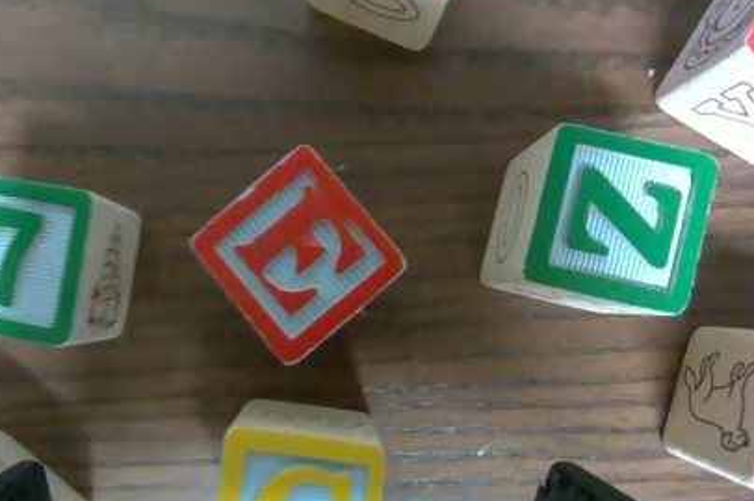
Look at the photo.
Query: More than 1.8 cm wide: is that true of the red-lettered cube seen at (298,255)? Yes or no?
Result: Yes
